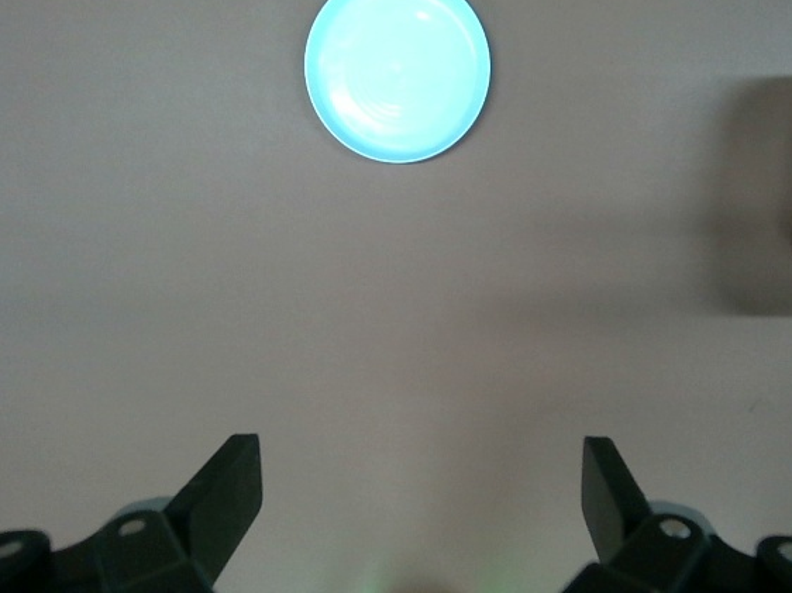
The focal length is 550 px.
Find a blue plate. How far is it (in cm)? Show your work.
Pixel: (396, 58)
Edges: (305, 66), (489, 66)
Size in the image = 489 - 305 = 184 px
True size ~ 18.6 cm
Depth = focal length * true size / size in the image = 550 * 18.6 / 184 = 55.6 cm
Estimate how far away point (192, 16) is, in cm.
55.4
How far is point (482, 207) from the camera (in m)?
0.589
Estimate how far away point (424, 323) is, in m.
0.614
